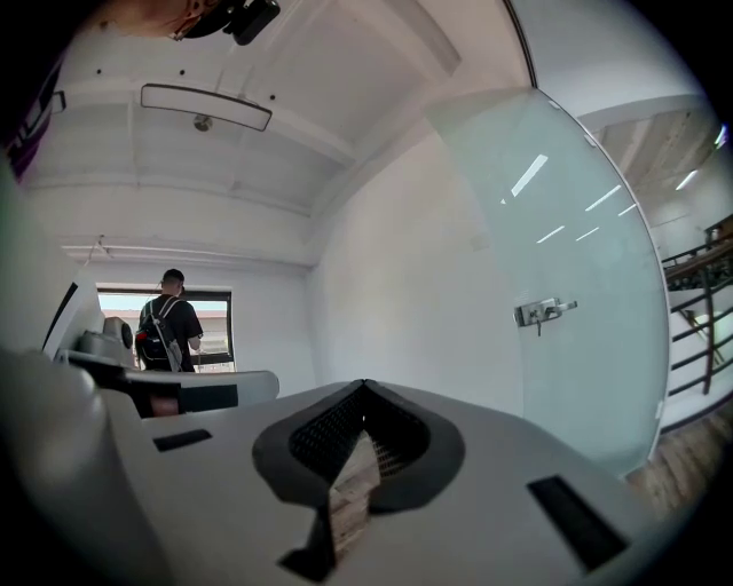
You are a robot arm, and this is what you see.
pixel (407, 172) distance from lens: 4.1ft
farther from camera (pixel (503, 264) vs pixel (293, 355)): pixel (293, 355)
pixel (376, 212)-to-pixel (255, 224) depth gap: 1.9ft
